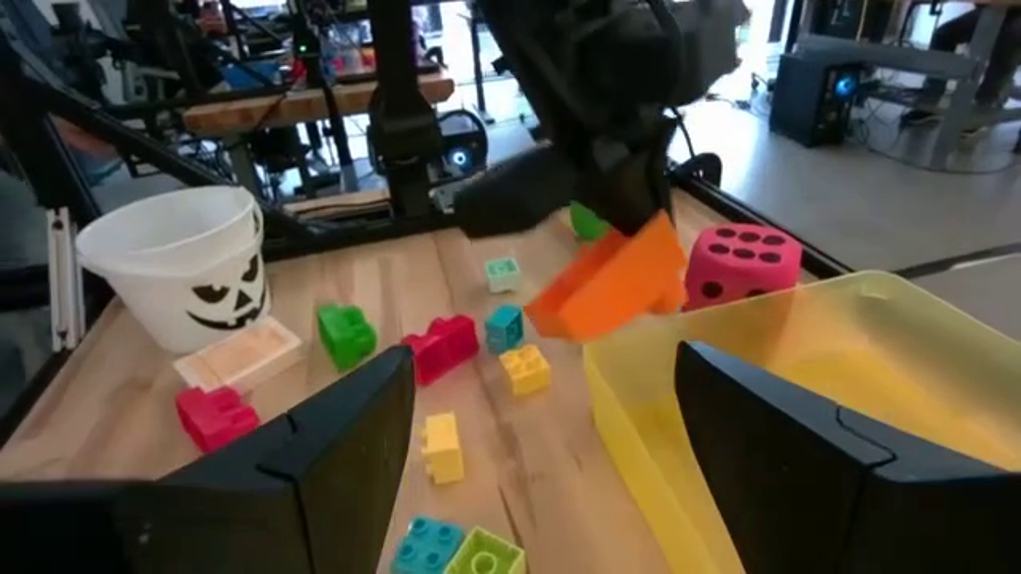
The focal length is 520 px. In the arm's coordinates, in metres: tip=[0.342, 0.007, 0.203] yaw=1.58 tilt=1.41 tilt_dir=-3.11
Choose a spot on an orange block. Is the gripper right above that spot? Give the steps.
Orange block: pixel (610, 287)
Going straight down, the gripper lands: below the image
Offset right in the image ≈ 0.032 m
Offset up in the image ≈ 0.152 m
Image right, in the arm's axes = (cos(yaw), sin(yaw)) = (cos(1.58), sin(1.58)) = (-0.009, 1.000)
Image up, in the arm's axes = (-sin(yaw), cos(yaw)) = (-1.000, -0.009)
Move = offset right × image right + offset up × image up = 0.032 × (-0.009, 1.000) + 0.152 × (-1.000, -0.009) = (-0.152, 0.031) m
Target = tip + move = (0.342, 0.007) + (-0.152, 0.031) = (0.190, 0.038) m
Length of the move = √((-0.152)² + 0.031²) = 0.155 m
Lined up (within 0.02 m)? 0.155 ≥ 0.02, so no
